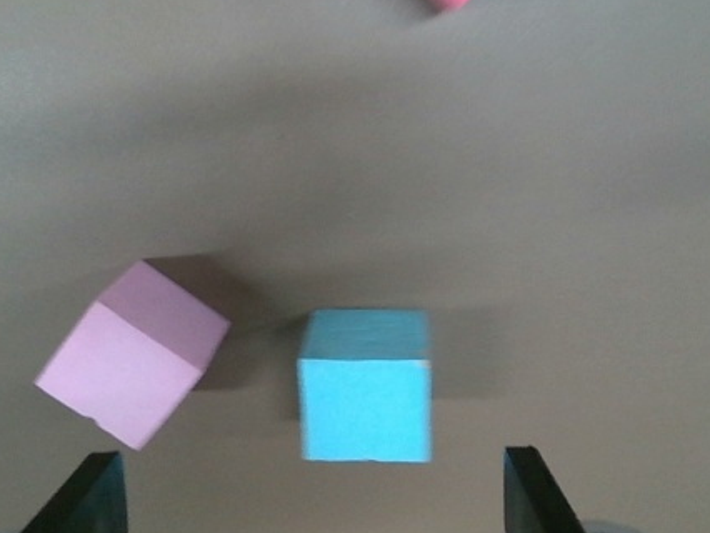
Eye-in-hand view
point-to-point distance the surface at <130, 224>–the surface at <289, 157>: 96 millimeters
pink block position in the image: <135, 348>
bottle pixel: bottle not found
sensor-to-light blue block distance: 314 millimeters
real distance the surface at <139, 127> to the surface at <435, 7>: 163 millimeters
